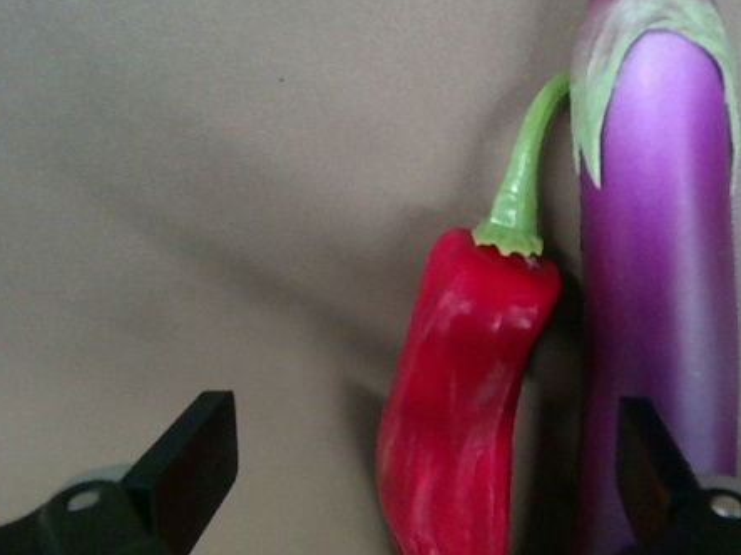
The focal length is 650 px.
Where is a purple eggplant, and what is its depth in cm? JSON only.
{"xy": [661, 264], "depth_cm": 14.3}
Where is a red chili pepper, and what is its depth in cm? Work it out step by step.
Pixel: (455, 418)
Edges: (412, 315), (536, 338)
Apparent span = sqrt((536 - 412)^2 + (338 - 315)^2) = 126 px
Physical span: about 2.9 cm
Depth = focal length * physical span / apparent span = 650 * 2.9 / 126 = 15.0 cm
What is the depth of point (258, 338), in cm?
18.8
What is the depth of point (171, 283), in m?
0.186
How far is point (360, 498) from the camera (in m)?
0.196
